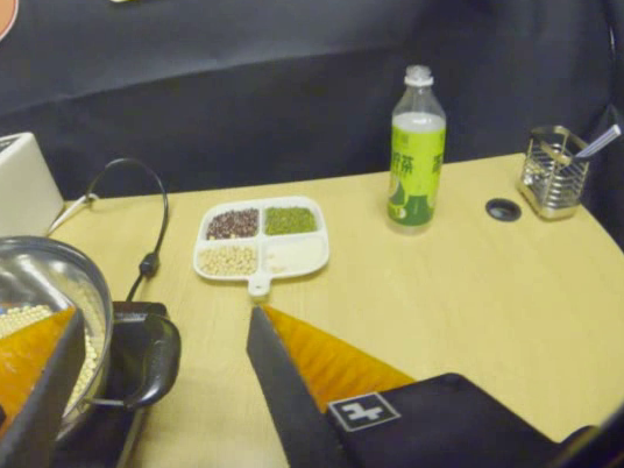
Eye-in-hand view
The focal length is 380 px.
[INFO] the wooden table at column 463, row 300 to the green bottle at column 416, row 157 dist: 18 cm
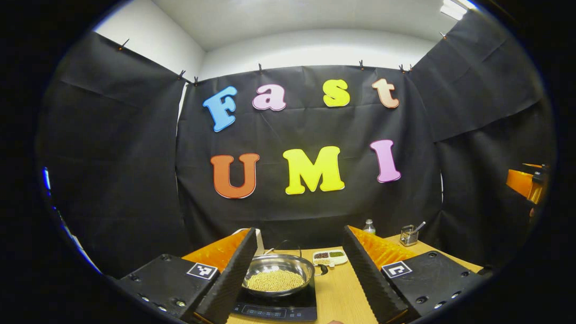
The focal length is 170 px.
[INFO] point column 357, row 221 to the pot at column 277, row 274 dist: 57 cm
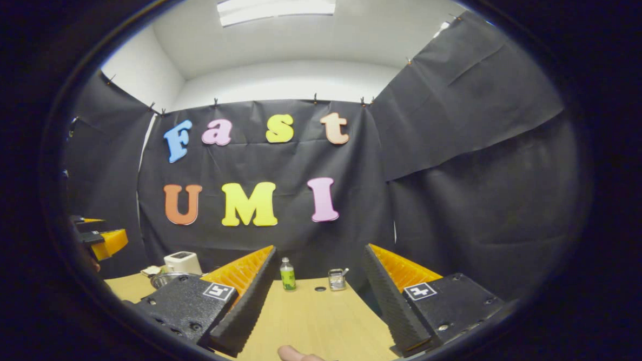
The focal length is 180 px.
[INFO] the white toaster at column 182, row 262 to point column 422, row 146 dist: 138 cm
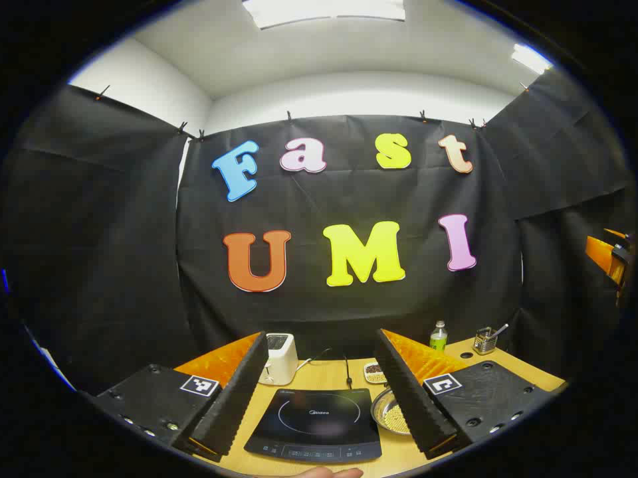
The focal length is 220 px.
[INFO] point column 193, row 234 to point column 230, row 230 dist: 20 cm
